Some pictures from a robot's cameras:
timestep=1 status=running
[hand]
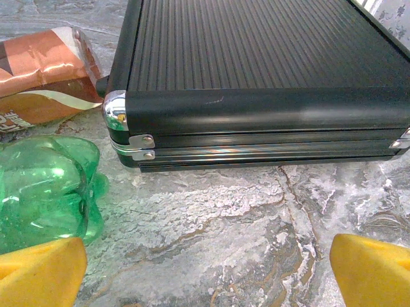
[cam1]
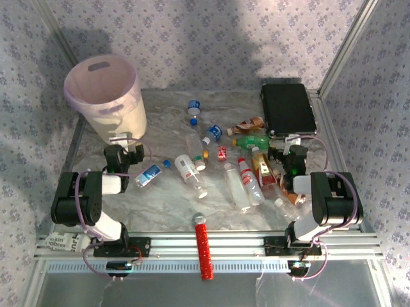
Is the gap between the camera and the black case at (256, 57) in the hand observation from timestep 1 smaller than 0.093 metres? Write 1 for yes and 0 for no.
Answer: 0
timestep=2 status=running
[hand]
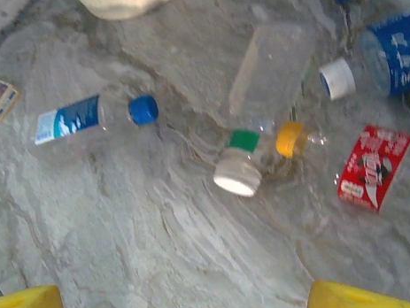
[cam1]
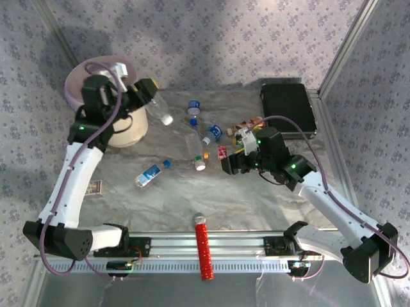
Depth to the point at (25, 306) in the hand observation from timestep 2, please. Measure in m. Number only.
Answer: 0.073
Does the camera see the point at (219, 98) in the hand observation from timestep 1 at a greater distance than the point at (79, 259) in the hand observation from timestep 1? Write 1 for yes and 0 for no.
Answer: 1
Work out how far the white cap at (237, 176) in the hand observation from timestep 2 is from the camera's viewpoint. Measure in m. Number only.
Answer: 0.295
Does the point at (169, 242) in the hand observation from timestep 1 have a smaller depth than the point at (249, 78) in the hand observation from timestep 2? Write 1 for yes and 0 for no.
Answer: 1
